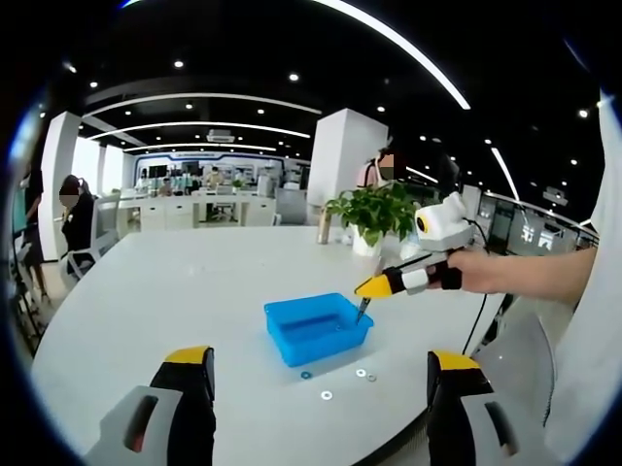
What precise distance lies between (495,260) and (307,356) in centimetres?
31.0

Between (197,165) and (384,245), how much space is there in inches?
198.79

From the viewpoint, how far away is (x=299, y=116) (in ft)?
11.854

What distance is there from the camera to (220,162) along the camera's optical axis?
14.728 ft

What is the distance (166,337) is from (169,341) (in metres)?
0.014

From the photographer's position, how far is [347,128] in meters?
2.752

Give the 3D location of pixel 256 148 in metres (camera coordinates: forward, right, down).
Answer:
(4.737, -1.792, -2.781)

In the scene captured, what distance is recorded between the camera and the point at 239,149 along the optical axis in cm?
466.2

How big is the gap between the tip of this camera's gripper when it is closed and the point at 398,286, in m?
0.166

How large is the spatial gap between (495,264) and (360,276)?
0.490m

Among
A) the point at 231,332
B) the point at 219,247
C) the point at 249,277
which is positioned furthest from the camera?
the point at 219,247

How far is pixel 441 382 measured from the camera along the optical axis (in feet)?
0.218

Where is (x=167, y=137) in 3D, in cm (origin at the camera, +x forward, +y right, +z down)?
(367.7, -421.9, -312.2)

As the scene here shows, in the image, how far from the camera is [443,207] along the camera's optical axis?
0.243 metres

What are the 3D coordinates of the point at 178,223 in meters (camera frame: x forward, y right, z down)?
(2.065, -1.801, -0.357)

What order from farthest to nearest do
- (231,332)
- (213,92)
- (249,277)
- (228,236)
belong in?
(213,92) > (228,236) > (249,277) > (231,332)

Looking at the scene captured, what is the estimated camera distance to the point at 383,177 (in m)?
1.426

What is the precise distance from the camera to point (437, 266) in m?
0.240

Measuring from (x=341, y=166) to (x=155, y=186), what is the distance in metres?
4.457

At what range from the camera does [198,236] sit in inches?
33.93

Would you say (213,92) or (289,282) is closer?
(289,282)

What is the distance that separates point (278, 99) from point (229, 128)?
2135mm

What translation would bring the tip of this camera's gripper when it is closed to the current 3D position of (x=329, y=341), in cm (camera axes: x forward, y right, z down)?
(18.9, 0.7, 8.3)

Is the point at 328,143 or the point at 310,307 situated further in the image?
the point at 328,143

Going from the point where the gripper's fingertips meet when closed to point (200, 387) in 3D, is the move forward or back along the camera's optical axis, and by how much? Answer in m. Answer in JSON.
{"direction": "back", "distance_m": 0.057}

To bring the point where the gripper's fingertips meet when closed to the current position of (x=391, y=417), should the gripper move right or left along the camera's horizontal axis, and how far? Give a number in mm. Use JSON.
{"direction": "right", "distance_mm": 90}
